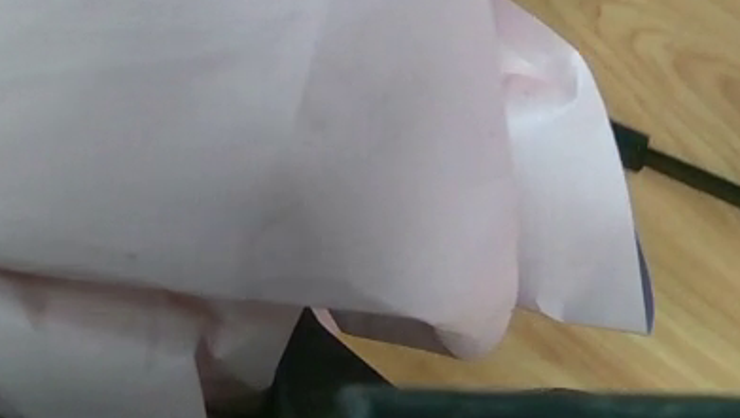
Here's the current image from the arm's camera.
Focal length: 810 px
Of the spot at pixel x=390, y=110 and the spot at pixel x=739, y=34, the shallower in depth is the spot at pixel x=390, y=110.
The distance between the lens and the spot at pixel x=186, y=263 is 6.1 centimetres.
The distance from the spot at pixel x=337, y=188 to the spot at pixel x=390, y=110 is 0.8 centimetres.
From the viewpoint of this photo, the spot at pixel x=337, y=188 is 6.5 centimetres away.
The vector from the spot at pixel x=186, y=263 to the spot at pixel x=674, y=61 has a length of 28.0 centimetres.
